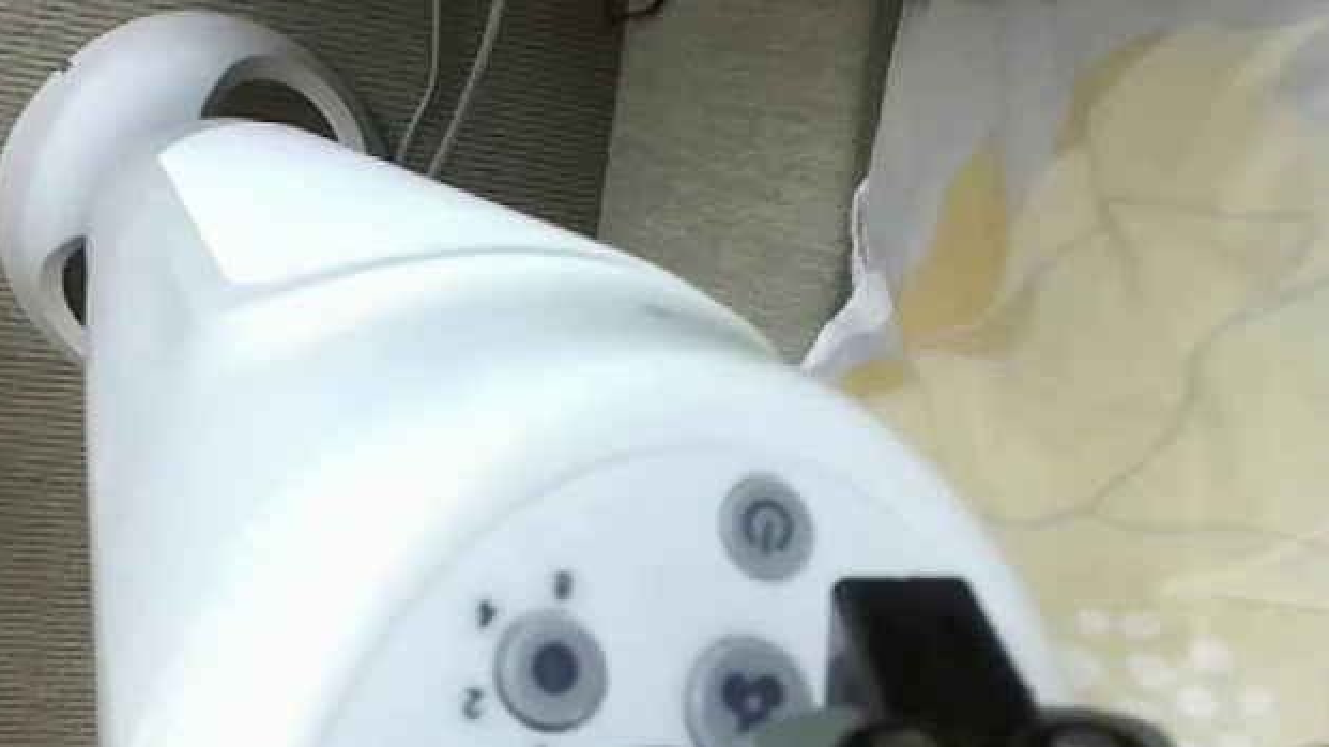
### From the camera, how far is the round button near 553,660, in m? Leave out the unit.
0.167

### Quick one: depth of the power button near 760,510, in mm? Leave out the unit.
180

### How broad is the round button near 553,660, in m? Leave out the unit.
0.012

